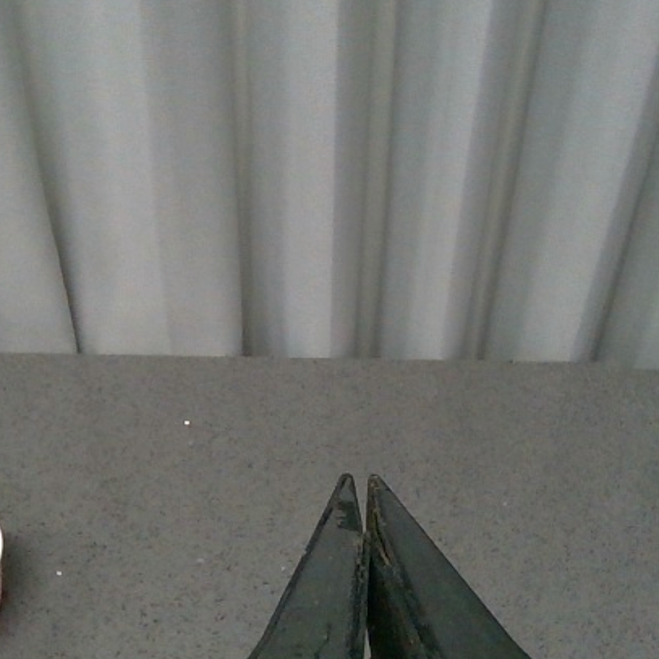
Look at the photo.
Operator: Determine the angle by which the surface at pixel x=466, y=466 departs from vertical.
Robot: 90°.
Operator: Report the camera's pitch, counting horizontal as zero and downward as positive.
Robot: 29°.
